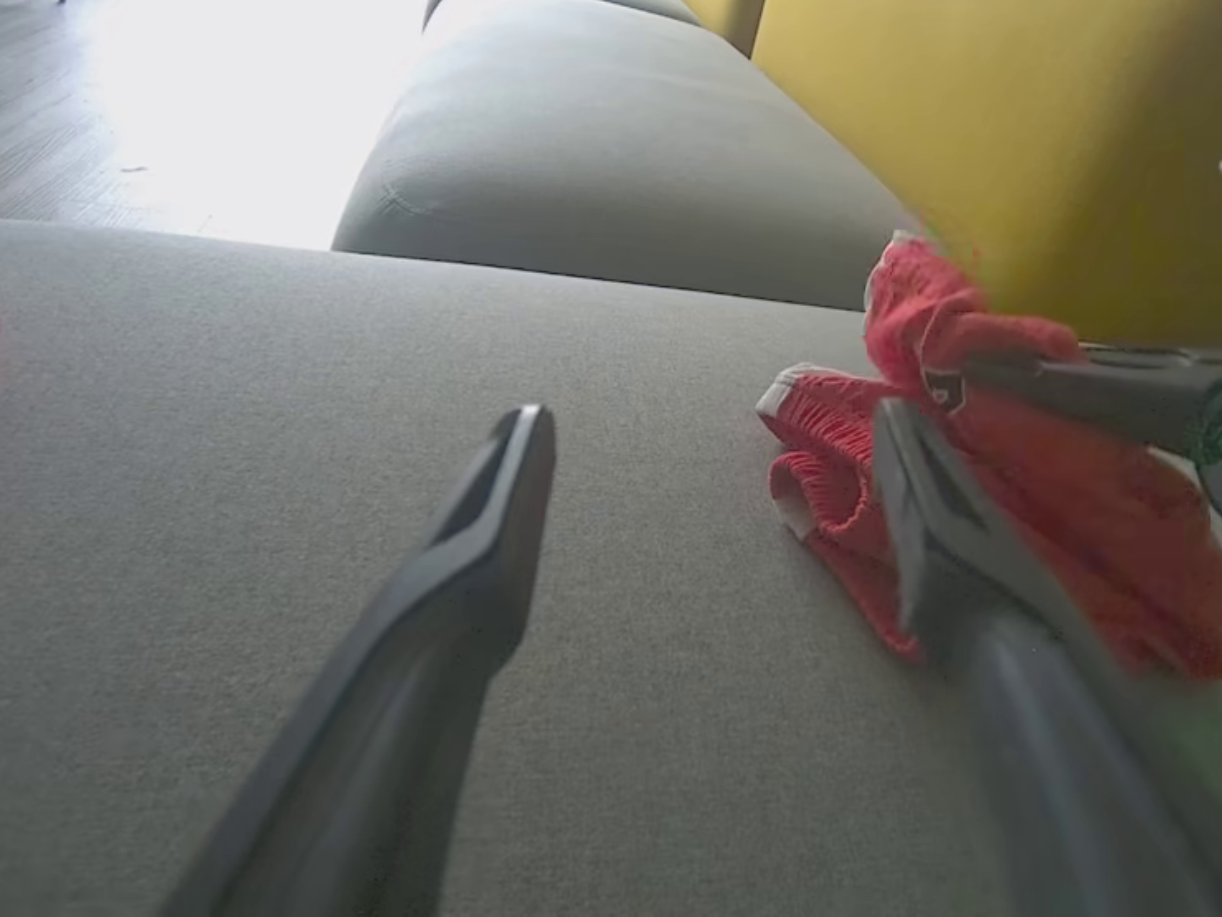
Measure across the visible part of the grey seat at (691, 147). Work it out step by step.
Actual span ~ 51.4 cm
Opposite edges: (391, 112), (862, 167)
Span in pixels = sqrt((862 - 391)**2 + (167 - 112)**2) = 474 px
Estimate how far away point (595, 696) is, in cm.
23.5
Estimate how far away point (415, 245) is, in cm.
61.4
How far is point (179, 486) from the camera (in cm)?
26.3
